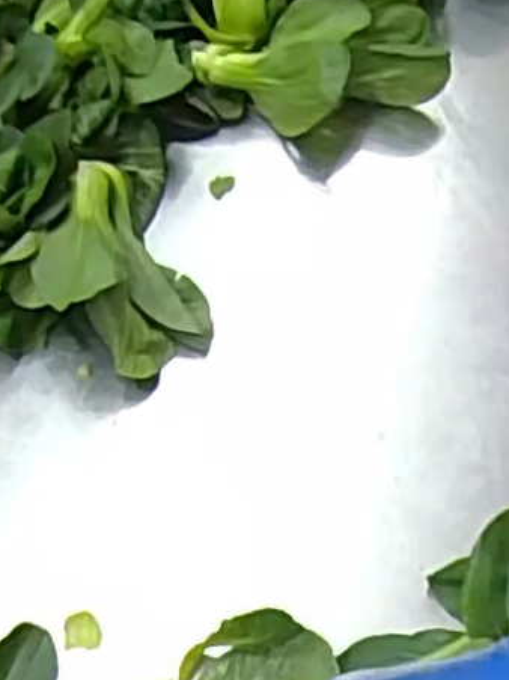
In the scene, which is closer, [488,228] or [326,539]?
[326,539]

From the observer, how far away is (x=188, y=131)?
0.608 m

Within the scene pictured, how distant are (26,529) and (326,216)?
9.82 inches

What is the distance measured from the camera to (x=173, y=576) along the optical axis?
469 millimetres

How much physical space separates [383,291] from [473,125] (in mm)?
130

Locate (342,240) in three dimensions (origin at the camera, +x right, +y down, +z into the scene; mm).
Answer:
(48, -54, 586)

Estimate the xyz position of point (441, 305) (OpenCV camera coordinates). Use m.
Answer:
(0.097, -0.018, 0.556)

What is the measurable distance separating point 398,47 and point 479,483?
10.32 inches

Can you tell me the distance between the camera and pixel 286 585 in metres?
0.468

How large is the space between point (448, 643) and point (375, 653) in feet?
0.100

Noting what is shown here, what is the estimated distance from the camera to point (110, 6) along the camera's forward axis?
58.3cm

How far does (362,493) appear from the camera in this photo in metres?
0.492

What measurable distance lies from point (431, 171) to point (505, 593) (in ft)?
0.859

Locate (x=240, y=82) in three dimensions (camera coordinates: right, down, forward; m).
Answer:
(-0.009, -0.147, 0.612)

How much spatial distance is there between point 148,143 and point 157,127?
0.013 meters

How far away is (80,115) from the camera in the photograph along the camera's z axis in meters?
0.551

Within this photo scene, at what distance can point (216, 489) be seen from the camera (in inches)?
19.41

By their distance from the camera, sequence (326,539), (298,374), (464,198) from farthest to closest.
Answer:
(464,198) → (298,374) → (326,539)

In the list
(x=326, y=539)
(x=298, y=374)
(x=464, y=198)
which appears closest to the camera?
(x=326, y=539)

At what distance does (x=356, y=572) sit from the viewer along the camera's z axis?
470 mm

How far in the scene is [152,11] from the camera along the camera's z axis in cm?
64.1

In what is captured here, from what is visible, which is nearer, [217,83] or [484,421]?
[484,421]

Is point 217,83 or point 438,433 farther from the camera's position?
point 217,83
